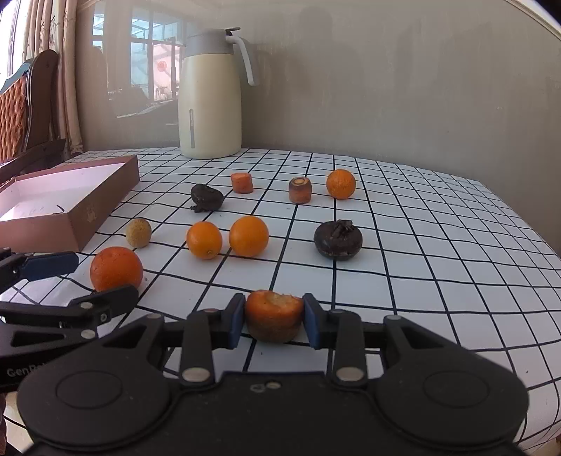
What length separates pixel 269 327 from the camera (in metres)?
0.121

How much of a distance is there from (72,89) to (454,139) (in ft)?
3.657

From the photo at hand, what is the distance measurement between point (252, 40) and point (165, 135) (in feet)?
1.107

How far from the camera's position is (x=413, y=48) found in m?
0.398

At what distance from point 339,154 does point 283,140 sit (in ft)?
0.440

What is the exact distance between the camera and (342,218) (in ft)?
0.969

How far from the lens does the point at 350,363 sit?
6.2 centimetres

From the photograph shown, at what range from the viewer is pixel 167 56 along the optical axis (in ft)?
1.679

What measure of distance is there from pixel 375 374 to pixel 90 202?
309mm

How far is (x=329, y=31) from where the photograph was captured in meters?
0.425

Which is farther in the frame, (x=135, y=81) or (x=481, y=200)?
(x=135, y=81)

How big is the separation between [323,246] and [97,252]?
22.2 cm

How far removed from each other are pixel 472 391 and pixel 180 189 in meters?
0.386

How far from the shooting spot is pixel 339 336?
0.254 feet

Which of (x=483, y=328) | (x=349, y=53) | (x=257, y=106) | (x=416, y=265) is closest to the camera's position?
(x=483, y=328)

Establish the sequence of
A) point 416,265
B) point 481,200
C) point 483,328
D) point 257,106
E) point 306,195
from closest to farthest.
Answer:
1. point 483,328
2. point 416,265
3. point 306,195
4. point 481,200
5. point 257,106

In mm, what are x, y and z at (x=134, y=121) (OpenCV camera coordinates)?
(-400, -333, 620)

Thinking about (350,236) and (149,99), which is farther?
(149,99)

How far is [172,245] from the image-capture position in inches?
9.45

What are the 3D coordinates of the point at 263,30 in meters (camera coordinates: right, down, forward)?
(-0.024, -0.463, 0.450)

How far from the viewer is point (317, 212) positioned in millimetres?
306

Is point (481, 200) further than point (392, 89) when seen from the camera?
No

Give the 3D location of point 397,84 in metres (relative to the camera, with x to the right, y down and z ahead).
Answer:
(0.266, -0.334, 0.453)
